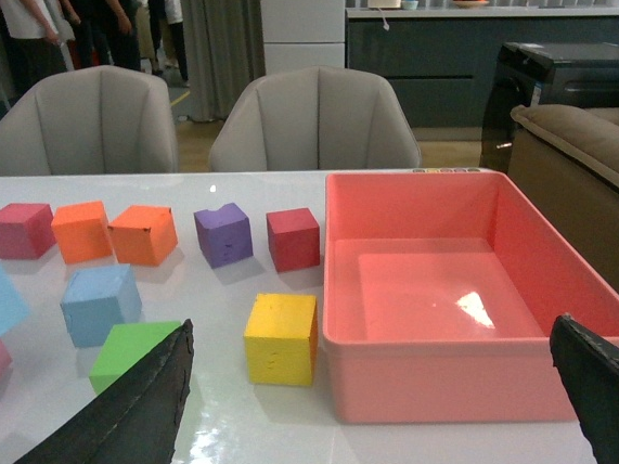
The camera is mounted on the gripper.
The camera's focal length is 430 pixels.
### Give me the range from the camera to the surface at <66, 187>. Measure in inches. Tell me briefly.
The camera is separated from the surface at <66, 187> by 33.6 in.

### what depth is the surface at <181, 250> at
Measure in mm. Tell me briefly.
From the viewpoint of this photo, the surface at <181, 250> is 632 mm away.

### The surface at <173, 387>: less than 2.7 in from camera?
no

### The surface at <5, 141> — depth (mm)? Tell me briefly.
Along the camera's viewing axis, the surface at <5, 141> is 979 mm out.

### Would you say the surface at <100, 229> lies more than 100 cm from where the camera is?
no

